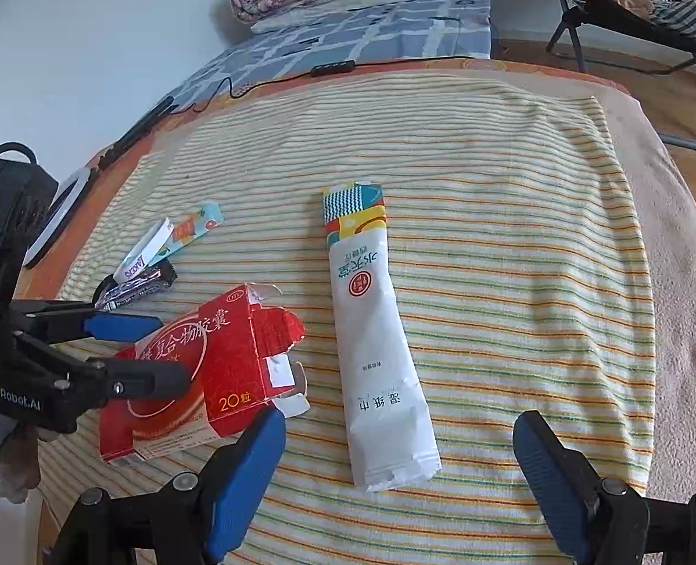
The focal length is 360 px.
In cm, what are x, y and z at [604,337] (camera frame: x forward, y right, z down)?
(15.3, 13.5, 2.7)

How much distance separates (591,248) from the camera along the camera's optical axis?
0.183 metres

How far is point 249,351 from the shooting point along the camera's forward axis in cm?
16.6

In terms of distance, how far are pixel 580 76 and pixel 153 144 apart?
0.649 m

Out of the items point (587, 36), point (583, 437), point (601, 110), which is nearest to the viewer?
point (583, 437)

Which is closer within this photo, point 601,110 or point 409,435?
point 409,435

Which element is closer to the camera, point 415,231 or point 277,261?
point 415,231

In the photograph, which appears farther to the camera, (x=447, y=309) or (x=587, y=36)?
(x=587, y=36)

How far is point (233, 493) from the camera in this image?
7.3cm

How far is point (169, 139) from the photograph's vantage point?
47.8cm

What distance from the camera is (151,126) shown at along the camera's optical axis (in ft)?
2.063

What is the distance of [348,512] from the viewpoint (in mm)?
141

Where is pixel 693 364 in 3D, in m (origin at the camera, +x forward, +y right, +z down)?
(0.127, 0.195, 0.042)

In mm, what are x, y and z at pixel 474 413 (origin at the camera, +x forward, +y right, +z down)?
(150, 58, 60)

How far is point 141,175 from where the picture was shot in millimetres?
435

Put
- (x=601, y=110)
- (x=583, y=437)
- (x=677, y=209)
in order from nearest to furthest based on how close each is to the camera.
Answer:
(x=583, y=437), (x=677, y=209), (x=601, y=110)

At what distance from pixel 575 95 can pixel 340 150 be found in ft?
0.827

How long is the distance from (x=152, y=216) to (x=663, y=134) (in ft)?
4.007

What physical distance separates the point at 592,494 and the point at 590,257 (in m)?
0.165

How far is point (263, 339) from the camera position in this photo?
0.172 metres

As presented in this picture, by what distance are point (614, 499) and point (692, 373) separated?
151 millimetres

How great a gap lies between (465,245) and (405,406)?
10.7 cm

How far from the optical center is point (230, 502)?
0.070 m
